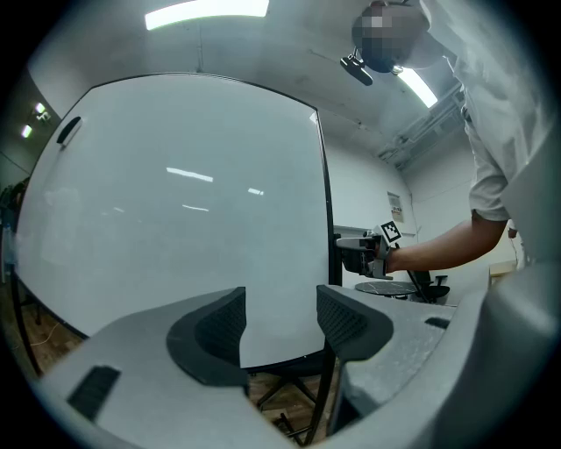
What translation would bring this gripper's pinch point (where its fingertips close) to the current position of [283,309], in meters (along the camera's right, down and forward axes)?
(-0.005, 0.155, 0.178)

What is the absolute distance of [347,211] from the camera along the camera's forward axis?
173.1 cm

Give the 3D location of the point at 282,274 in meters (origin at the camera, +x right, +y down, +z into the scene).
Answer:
(0.001, 0.125, 0.306)

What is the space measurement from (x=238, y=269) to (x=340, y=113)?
2.493m

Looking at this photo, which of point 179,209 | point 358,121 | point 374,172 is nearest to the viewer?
point 179,209

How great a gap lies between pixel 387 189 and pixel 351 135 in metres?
1.232

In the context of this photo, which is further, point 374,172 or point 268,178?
point 374,172

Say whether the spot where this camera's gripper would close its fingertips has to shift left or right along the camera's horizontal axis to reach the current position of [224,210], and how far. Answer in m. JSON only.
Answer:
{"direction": "left", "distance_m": 0.145}

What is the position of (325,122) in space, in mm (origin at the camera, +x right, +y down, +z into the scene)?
(707, -1648, 1806)

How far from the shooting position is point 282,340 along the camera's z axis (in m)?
0.267

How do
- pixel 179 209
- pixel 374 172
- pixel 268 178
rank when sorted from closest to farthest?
pixel 179 209, pixel 268 178, pixel 374 172

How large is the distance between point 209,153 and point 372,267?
0.529 m

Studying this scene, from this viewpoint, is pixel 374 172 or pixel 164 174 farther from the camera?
pixel 374 172

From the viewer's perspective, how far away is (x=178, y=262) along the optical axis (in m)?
0.245

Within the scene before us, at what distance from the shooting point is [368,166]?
83.34 inches

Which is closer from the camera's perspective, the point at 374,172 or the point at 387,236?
the point at 387,236

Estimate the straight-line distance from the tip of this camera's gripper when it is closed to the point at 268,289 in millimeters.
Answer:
211

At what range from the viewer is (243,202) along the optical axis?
31.8cm

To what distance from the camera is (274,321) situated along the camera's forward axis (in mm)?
275

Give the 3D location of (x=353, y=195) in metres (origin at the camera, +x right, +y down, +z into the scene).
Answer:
(1.073, -0.421, 1.834)

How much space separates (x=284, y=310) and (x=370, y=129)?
2699 mm

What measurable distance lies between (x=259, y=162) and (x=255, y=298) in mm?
353

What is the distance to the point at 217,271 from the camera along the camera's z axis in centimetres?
26.8

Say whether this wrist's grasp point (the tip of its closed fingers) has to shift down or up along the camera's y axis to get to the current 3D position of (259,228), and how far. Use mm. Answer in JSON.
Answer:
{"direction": "up", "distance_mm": 41}

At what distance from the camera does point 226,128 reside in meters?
0.347

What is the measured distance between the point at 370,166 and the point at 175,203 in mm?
2871

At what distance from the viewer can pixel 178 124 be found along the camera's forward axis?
11.87 inches
